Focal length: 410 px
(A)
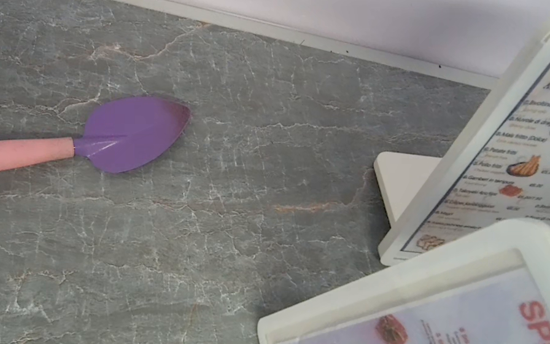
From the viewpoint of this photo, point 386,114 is 48.1 centimetres away.
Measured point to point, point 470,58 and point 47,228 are 50.3 centimetres apart.
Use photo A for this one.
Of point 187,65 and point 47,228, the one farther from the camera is point 187,65.
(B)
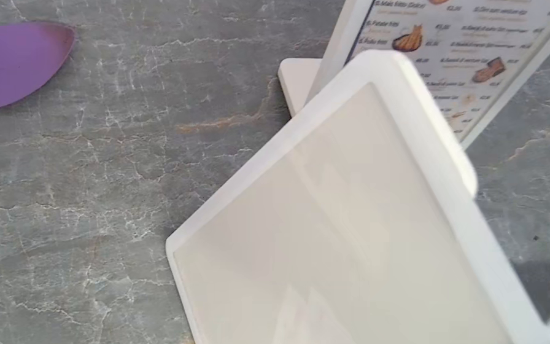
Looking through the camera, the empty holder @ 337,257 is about 18.5 centimetres away.
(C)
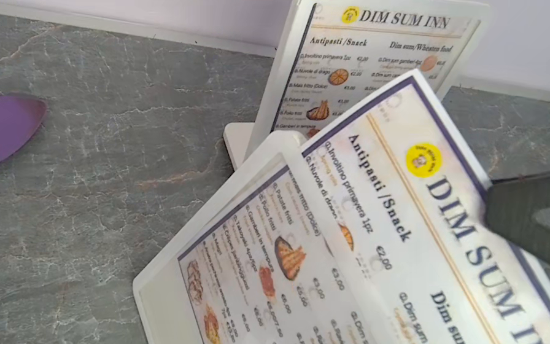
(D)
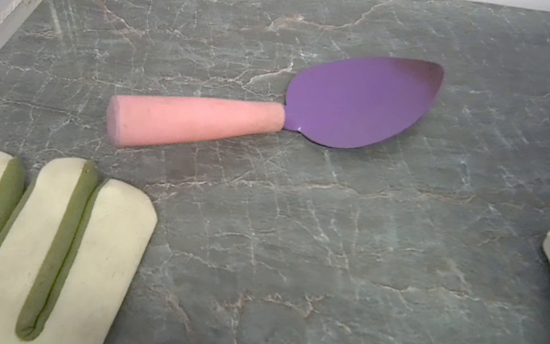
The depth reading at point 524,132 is 29.7 centimetres.
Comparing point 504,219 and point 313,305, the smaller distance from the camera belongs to point 313,305.
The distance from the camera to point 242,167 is 24.2 centimetres.
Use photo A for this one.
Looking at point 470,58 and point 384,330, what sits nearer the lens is point 384,330.
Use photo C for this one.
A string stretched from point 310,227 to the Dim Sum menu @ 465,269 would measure 6.6 centimetres.
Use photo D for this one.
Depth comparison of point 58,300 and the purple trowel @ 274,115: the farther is the purple trowel @ 274,115.
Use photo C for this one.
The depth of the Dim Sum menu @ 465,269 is 17.3 centimetres.
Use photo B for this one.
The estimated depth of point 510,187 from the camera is 45.5 centimetres.
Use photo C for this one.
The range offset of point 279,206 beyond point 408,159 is 3.7 centimetres.
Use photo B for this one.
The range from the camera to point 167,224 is 32.2 centimetres.
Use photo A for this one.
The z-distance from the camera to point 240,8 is 49.6 centimetres.
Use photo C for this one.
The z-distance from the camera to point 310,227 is 21.0 centimetres.
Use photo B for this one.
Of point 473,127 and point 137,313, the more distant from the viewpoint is point 473,127.
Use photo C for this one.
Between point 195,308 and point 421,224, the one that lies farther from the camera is point 195,308.
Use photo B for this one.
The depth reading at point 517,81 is 36.0 centimetres.
